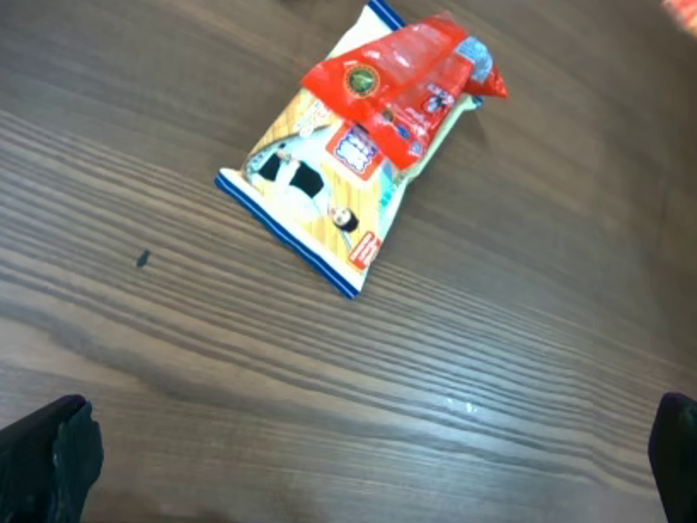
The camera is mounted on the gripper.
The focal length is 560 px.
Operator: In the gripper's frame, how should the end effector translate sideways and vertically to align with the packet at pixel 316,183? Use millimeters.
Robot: left by 45 millimetres, down by 78 millimetres
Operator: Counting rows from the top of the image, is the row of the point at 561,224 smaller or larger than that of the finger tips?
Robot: smaller
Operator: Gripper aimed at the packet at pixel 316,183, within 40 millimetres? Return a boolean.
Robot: false
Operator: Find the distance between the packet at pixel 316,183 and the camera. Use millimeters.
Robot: 410 millimetres
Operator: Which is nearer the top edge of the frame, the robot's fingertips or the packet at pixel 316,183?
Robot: the packet at pixel 316,183
